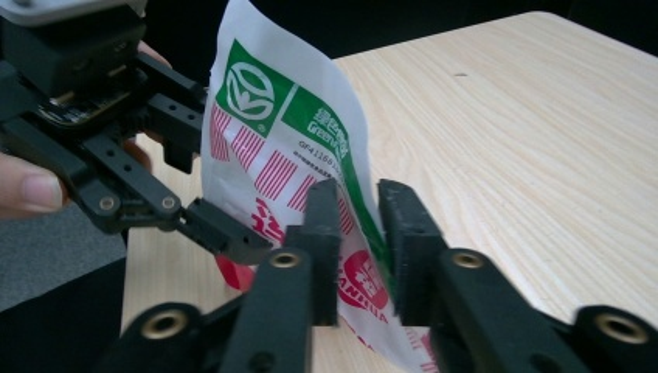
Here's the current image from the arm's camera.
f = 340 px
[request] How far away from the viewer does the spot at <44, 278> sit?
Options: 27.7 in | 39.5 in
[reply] 39.5 in
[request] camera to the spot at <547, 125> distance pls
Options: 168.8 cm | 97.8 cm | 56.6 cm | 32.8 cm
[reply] 32.8 cm
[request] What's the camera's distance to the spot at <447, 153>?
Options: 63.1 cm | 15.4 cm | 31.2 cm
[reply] 31.2 cm
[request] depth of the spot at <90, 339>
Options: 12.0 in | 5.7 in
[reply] 12.0 in
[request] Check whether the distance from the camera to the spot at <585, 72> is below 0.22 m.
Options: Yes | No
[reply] No
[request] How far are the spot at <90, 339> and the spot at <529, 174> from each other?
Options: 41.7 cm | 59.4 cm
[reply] 41.7 cm
